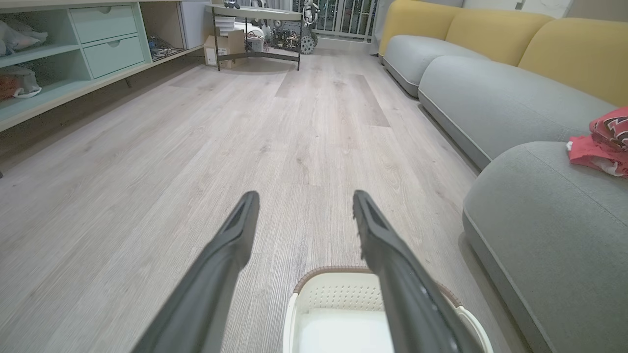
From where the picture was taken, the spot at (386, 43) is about 2.76 m away.
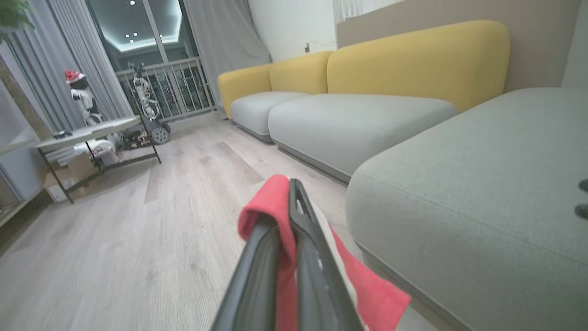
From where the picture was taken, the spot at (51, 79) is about 2.56 m away.
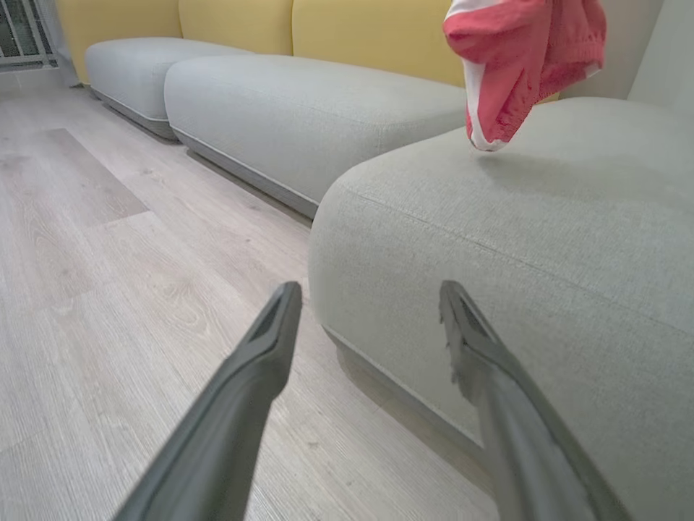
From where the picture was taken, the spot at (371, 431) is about 0.53 m away.
